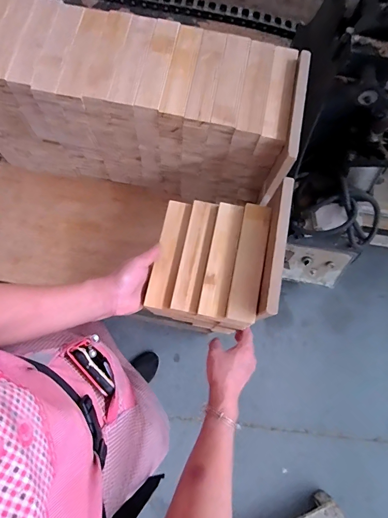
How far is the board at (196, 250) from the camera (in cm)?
52.7
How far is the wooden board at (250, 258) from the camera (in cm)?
50.1
